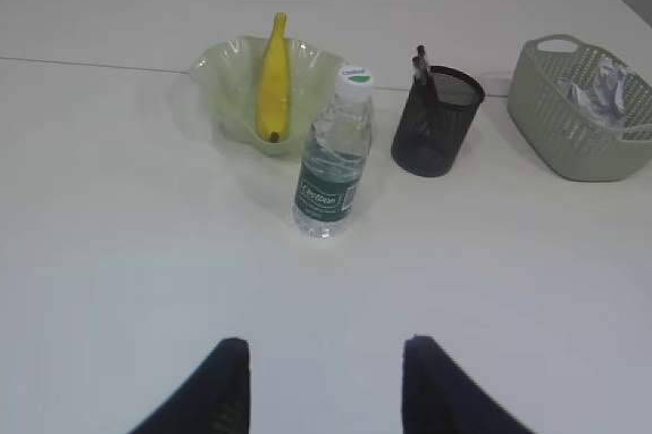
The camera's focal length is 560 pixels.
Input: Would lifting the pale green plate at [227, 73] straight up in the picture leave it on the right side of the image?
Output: No
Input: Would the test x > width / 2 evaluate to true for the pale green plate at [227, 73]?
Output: No
